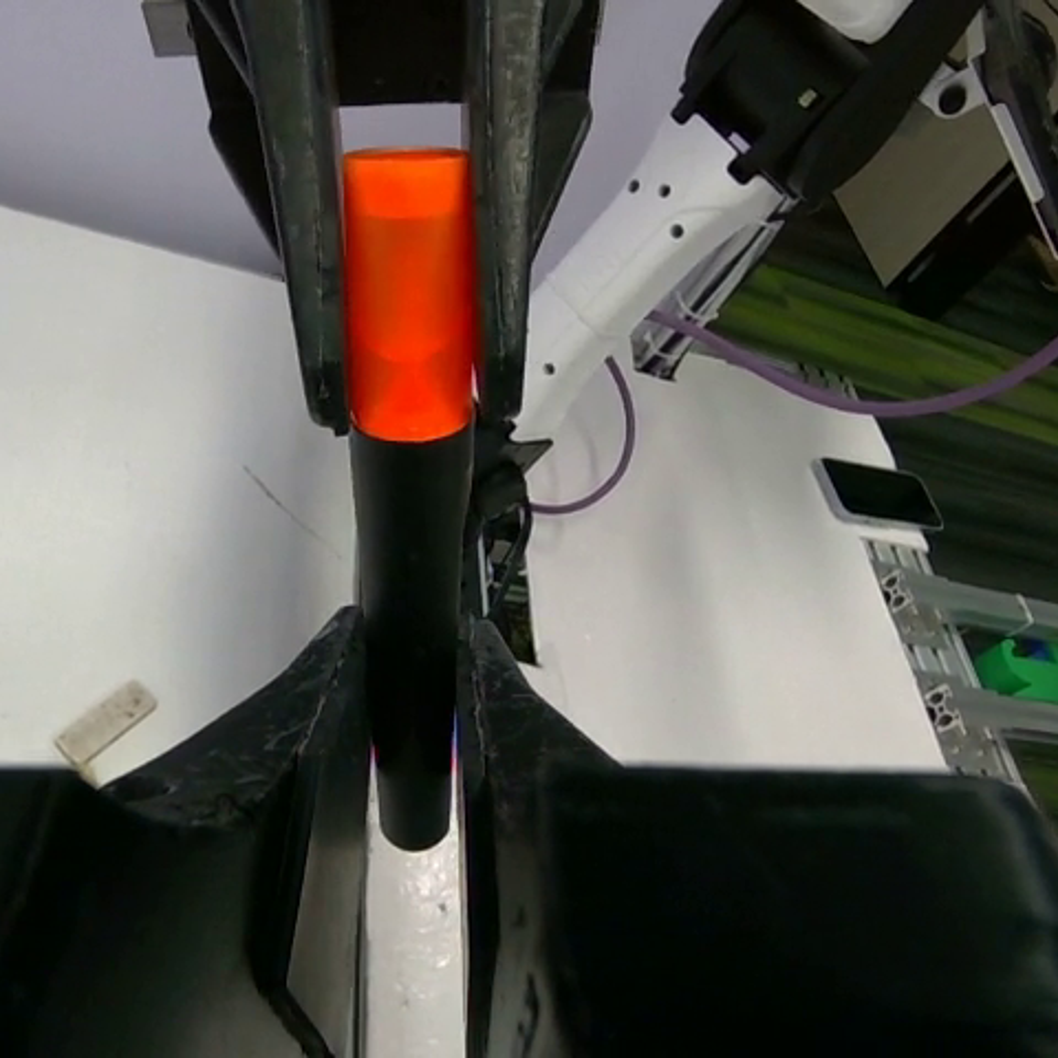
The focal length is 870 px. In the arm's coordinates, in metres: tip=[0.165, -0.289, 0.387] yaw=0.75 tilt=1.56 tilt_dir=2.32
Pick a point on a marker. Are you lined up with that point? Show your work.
Marker: at (408, 552)
Spot straight below the gripper: (184, 1013)
Offset right in the picture ≈ -0.011 m, after correcting for the viewing angle (in raw pixels, the point is right of the landing spot)
Offset up in the picture ≈ -0.009 m, after correcting for the viewing angle (in raw pixels, the point is above the landing spot)
Picture right, in the arm's axes = (cos(yaw), sin(yaw)) = (cos(0.75), sin(0.75)) = (0.732, 0.682)
Picture up, in the arm's axes = (-sin(yaw), cos(yaw)) = (-0.682, 0.732)
Move = offset right · picture right + offset up · picture up = -0.011 · (0.732, 0.682) + (-0.009) · (-0.682, 0.732) = (-0.002, -0.014) m
Target = tip + move = (0.165, -0.289) + (-0.002, -0.014) = (0.163, -0.303) m
Distance to move = √((-0.002)² + (-0.014)²) = 0.014 m
Lined up (within 0.02 m)? 0.014 < 0.02, so yes
